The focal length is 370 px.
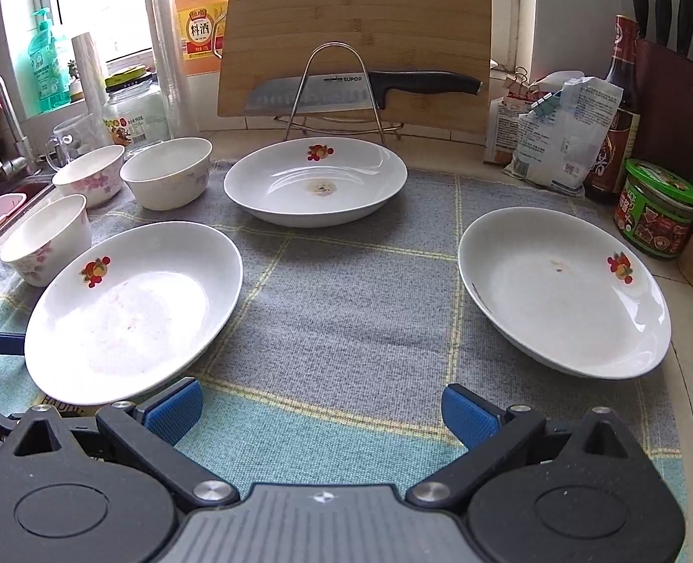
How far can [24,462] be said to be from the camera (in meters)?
0.04

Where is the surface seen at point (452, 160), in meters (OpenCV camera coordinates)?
(0.139, -0.159, 0.455)

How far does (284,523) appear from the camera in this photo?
46 millimetres

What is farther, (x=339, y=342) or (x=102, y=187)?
(x=102, y=187)

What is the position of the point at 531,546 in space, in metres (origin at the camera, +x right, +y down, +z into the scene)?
(0.027, 0.037, 0.038)

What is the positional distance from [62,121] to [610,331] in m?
1.02

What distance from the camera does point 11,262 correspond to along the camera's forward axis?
23.0cm

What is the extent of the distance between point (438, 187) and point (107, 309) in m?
0.35

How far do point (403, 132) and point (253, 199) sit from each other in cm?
27.5

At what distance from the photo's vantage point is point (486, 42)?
35.4 cm

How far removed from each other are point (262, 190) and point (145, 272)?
15.3 cm

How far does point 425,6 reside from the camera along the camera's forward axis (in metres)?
0.35

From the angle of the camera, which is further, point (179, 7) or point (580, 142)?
point (179, 7)

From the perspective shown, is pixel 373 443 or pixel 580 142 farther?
pixel 580 142

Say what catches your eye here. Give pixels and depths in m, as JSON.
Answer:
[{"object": "mat", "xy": [336, 315], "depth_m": 0.252}]

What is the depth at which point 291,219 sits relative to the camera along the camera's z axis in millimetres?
303

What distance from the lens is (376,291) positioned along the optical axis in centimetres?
27.3

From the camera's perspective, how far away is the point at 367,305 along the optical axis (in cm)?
26.0
